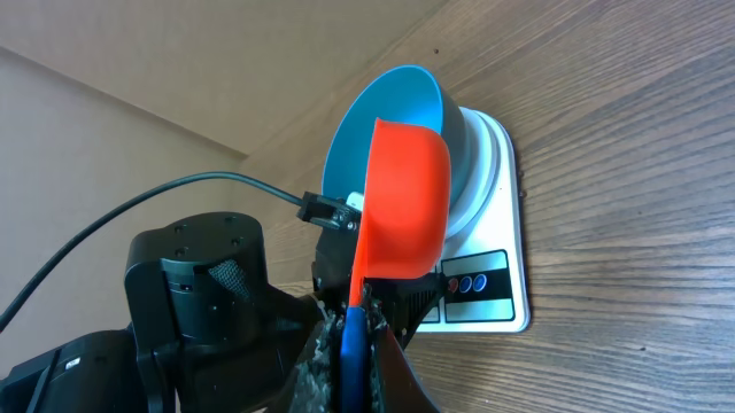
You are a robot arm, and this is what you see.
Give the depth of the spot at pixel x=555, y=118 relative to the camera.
That's 32.3 centimeters.
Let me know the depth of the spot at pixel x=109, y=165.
Approximately 83.6 centimeters.
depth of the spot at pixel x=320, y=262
The spot at pixel x=320, y=262 sits about 27.6 centimeters away.
